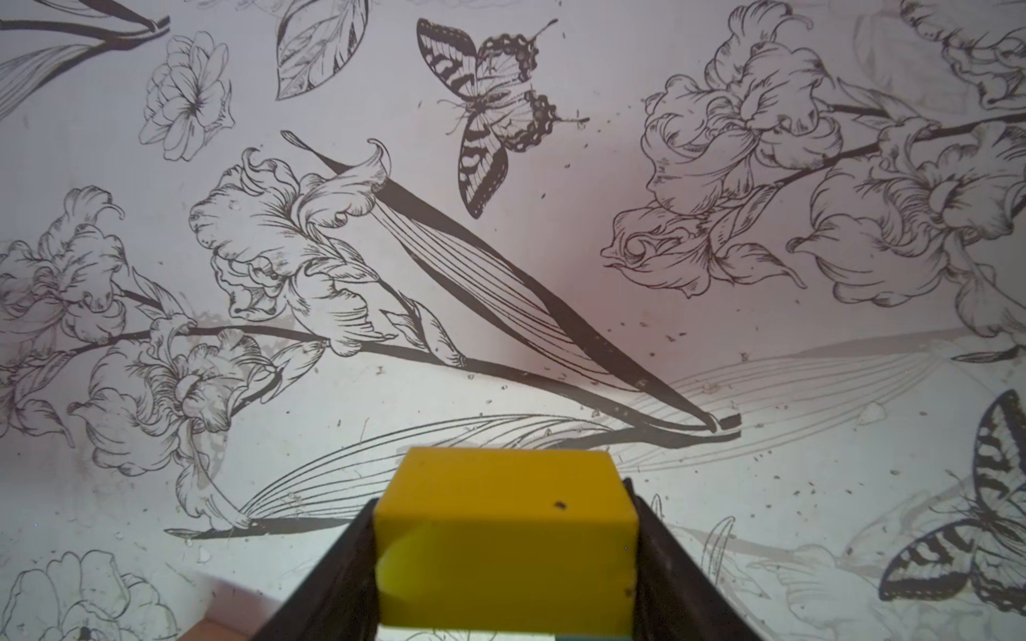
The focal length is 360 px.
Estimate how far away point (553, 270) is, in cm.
16.6
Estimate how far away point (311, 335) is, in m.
0.178
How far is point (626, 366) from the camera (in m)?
0.161
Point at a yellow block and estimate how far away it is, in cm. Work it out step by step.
Location: (507, 530)
Endpoints: (374, 534), (636, 545)
Apparent size = sqrt((636 - 374)^2 + (545 - 534)^2) = 262 px
Actual size ≈ 5.9 cm
Depth = focal length * actual size / apparent size = 360 * 5.9 / 262 = 8.1 cm
